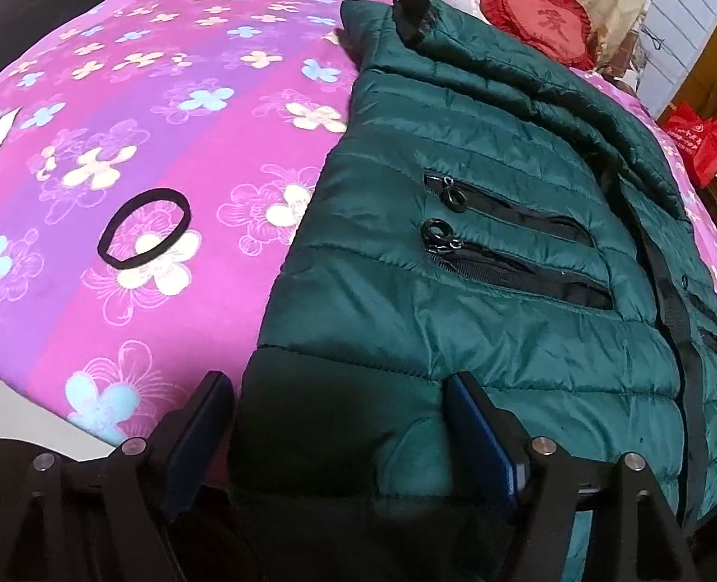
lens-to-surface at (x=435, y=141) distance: 183 millimeters
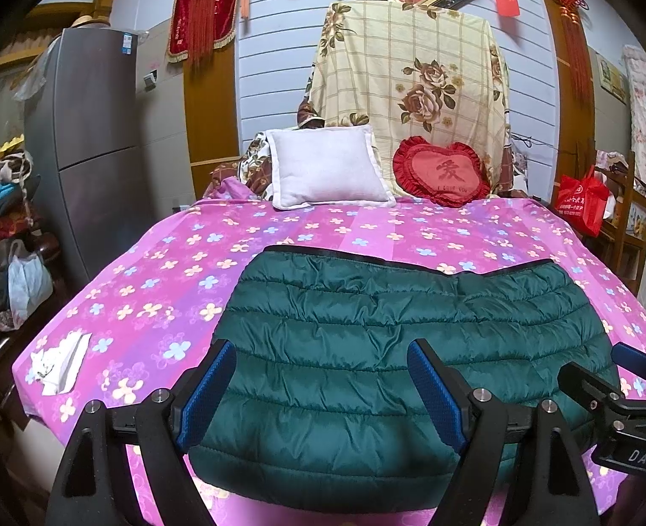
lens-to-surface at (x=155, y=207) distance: 1501 millimeters
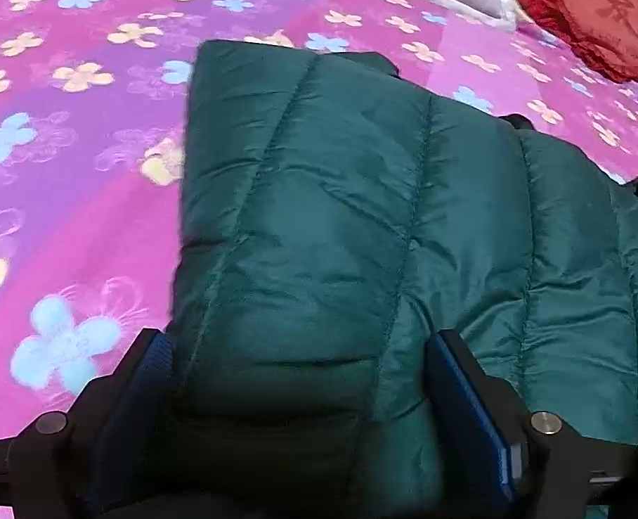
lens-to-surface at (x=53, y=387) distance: 120 millimeters
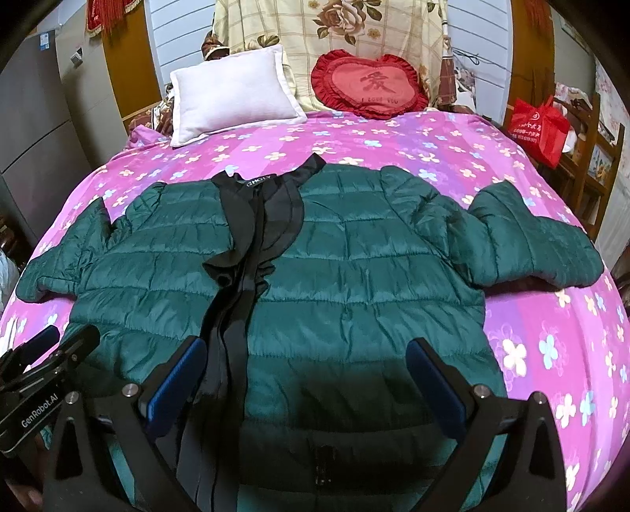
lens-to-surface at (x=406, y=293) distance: 184 millimeters
